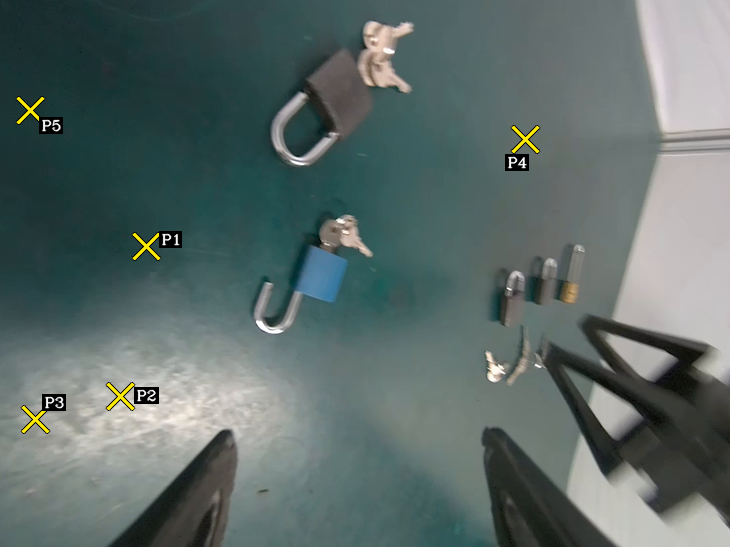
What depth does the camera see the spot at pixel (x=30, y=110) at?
10.4 cm

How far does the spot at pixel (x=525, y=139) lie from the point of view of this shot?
31.5 cm

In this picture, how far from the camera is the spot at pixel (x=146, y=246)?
13.3 cm

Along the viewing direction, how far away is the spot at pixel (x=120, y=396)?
13.8 cm

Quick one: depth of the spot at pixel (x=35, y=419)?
12.2 cm

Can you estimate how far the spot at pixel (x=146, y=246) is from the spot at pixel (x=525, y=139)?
32.1 cm

